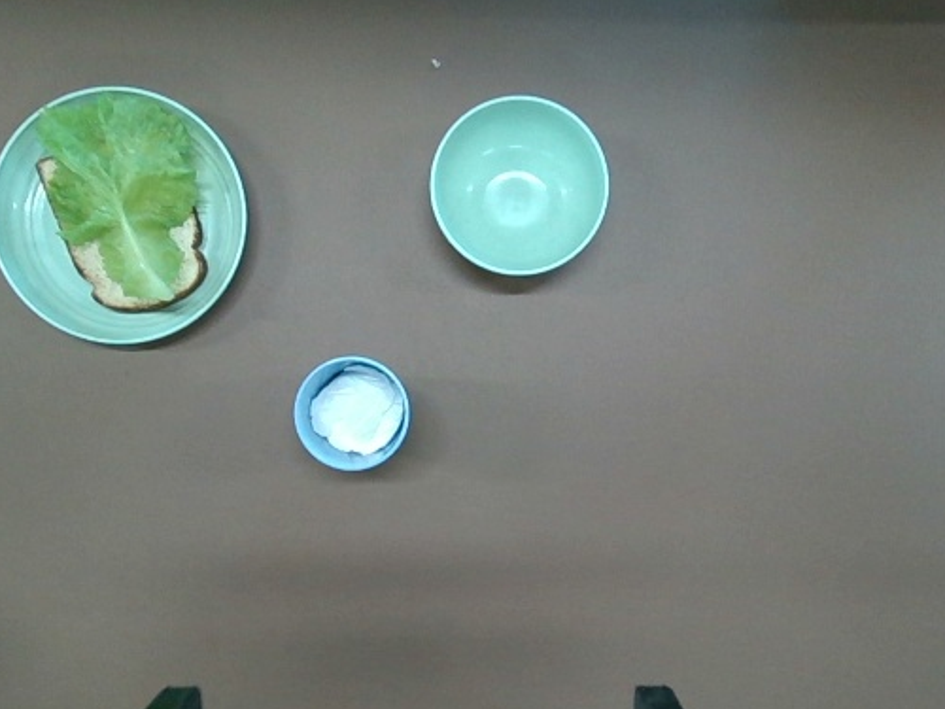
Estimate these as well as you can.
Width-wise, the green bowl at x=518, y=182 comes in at 136 millimetres.
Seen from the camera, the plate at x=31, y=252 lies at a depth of 578 millimetres.
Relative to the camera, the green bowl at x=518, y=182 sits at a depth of 594 millimetres.
